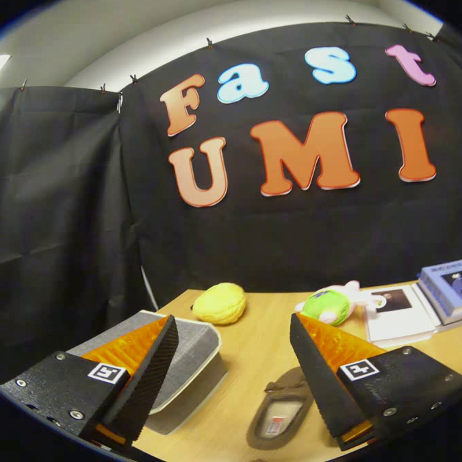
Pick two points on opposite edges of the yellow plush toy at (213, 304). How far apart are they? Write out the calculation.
Actual span ≈ 15.6 cm
Endpoints: (192, 304), (246, 304)
Span in pixels = 246 - 192 = 54 px
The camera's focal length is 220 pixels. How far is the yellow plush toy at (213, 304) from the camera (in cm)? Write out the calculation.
Depth = focal length · actual span / span in pixels = 220 · 15.6 / 54 = 63.6 cm
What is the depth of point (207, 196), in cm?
95.1
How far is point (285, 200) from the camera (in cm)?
80.4
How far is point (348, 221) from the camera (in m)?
0.713
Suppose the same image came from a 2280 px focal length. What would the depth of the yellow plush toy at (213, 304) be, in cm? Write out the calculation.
Depth = focal length · actual span / span in pixels = 2280 · 15.6 / 54 = 658.7 cm
